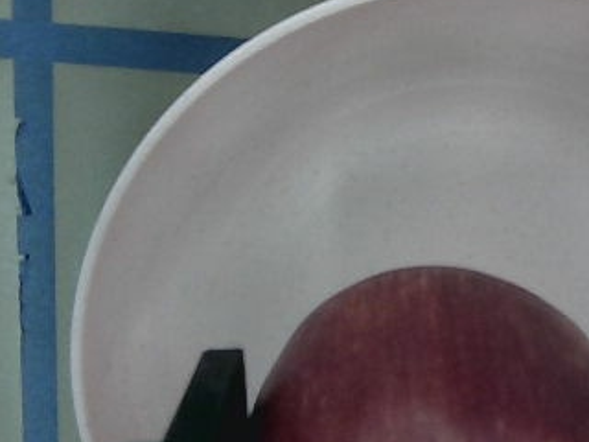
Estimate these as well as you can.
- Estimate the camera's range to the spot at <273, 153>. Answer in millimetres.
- 239 mm
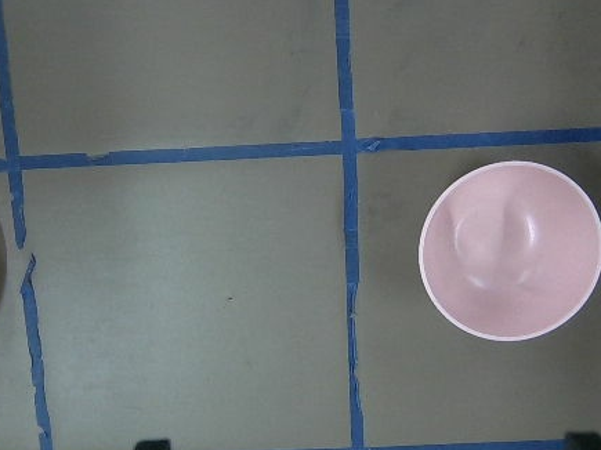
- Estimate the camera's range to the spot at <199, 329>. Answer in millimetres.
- 482 mm
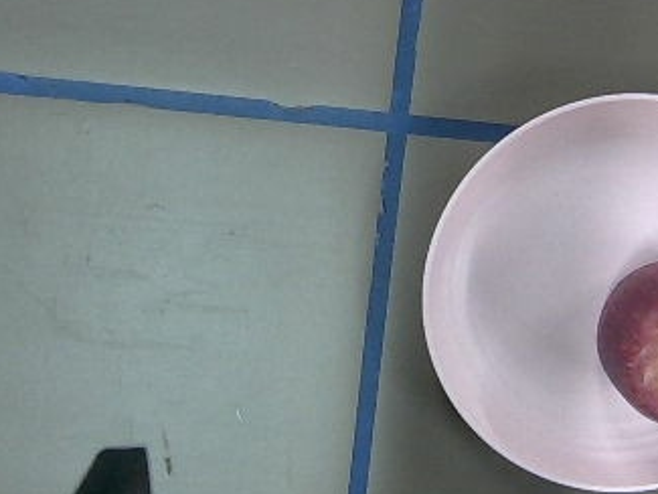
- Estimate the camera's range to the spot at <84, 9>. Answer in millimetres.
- 467 mm
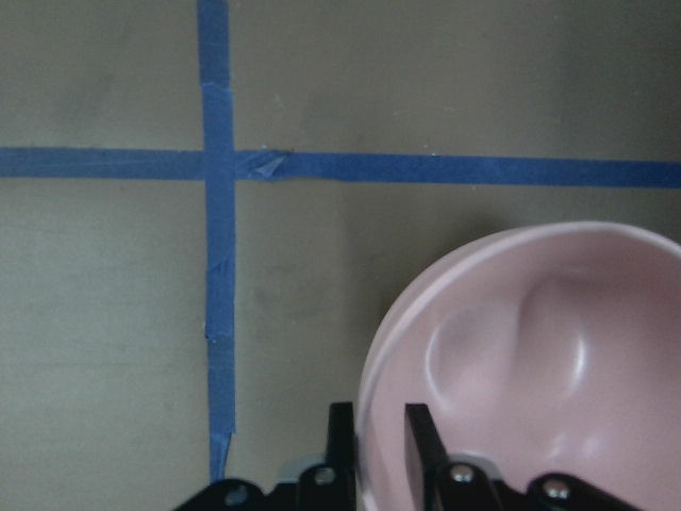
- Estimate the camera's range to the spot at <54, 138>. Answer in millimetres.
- 162 mm
